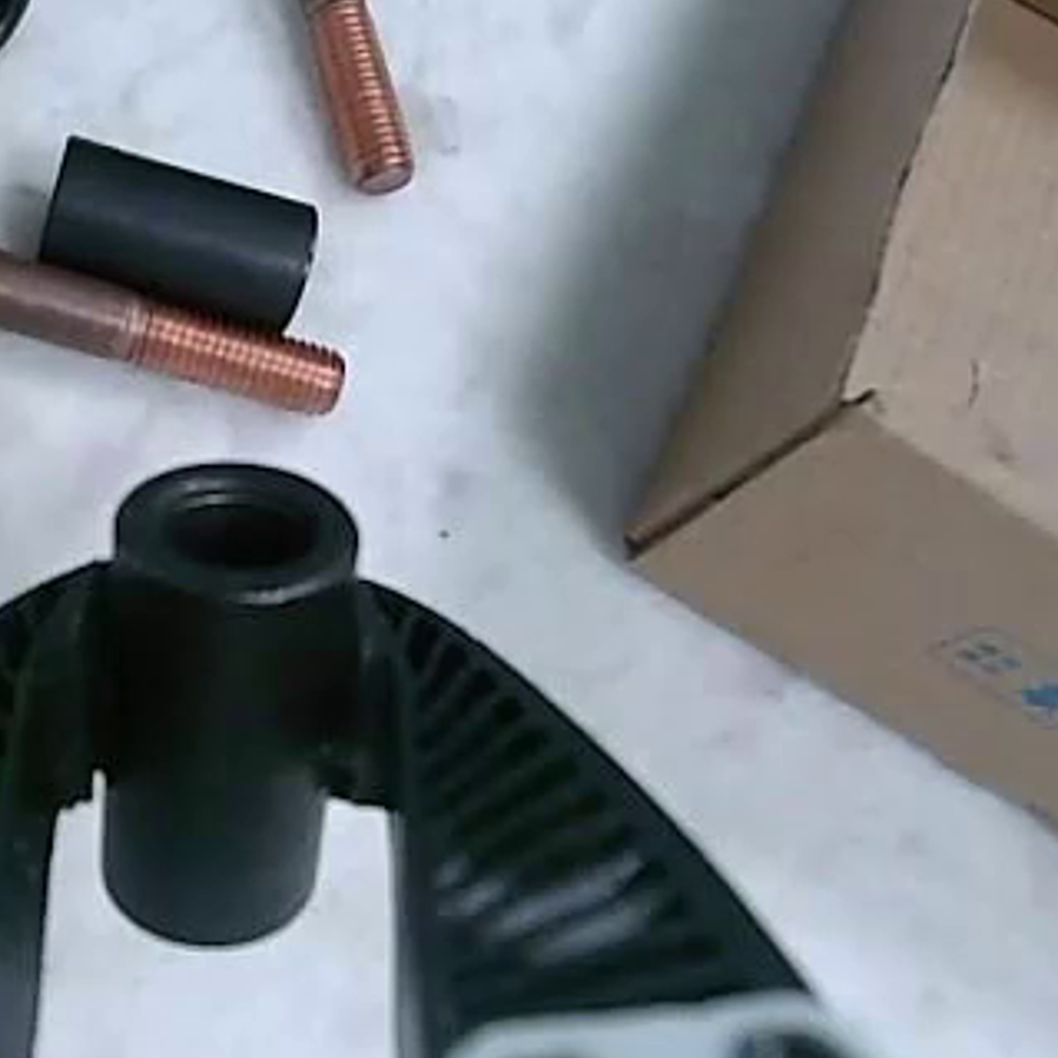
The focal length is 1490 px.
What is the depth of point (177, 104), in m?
0.210
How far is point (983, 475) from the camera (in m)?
0.153
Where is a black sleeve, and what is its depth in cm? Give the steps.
Position in the image: (217, 761)
Edges: (230, 465), (230, 946)
Size in the image = 946 − 465 = 481 px
Physical size ≈ 4.2 cm
Depth = focal length × physical size / size in the image = 1490 × 4.2 / 481 = 13.0 cm
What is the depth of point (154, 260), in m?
0.182
